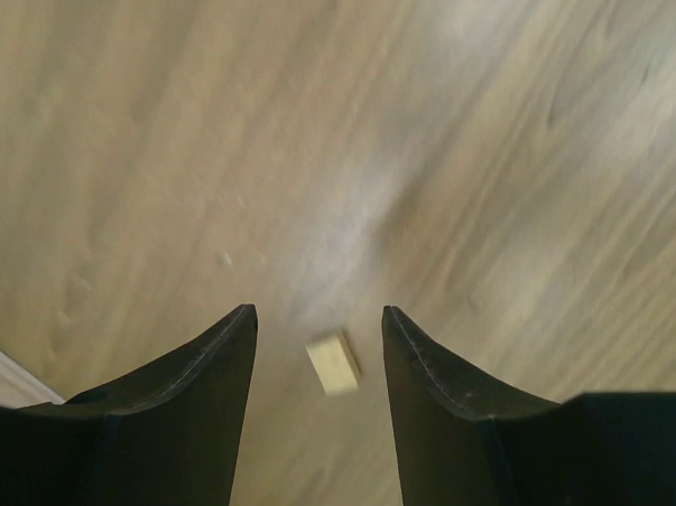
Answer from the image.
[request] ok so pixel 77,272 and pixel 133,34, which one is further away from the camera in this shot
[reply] Pixel 77,272
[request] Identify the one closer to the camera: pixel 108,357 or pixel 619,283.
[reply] Pixel 619,283
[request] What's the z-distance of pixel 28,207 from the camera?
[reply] 30.7 cm
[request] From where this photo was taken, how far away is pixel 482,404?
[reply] 6.8 cm
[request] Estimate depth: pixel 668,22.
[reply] 20.0 cm
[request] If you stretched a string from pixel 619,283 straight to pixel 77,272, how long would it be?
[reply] 33.9 cm
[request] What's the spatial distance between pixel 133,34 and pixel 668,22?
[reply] 28.3 cm
